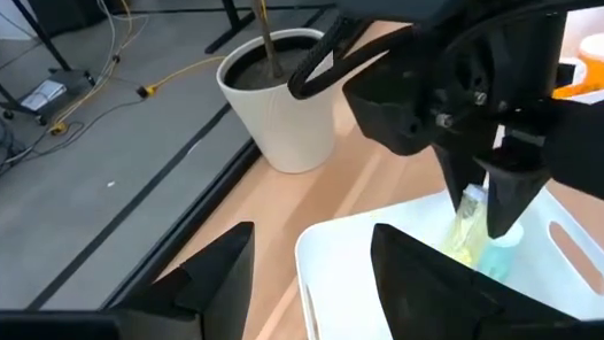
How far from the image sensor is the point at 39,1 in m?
3.756

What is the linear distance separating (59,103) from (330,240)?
124.82 inches

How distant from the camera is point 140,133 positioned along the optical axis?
91.71 inches

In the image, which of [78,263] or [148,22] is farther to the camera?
[148,22]

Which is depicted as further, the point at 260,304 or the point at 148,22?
the point at 148,22

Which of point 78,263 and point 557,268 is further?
point 78,263

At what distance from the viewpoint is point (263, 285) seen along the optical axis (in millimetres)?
377

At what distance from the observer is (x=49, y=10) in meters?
3.813

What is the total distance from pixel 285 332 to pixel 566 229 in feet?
0.786

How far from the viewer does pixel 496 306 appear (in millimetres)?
63

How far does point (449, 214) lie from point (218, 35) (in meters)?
3.153

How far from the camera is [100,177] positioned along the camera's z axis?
6.908ft

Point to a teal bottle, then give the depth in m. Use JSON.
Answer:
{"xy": [502, 256], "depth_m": 0.300}

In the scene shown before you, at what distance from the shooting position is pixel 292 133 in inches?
16.82

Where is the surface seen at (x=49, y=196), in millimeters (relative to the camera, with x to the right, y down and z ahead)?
(-1489, 160, 2097)

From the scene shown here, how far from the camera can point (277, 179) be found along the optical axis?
48.4 cm

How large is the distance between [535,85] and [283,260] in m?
0.280

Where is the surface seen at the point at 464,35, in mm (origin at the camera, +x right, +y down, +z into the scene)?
(76, -63, 179)
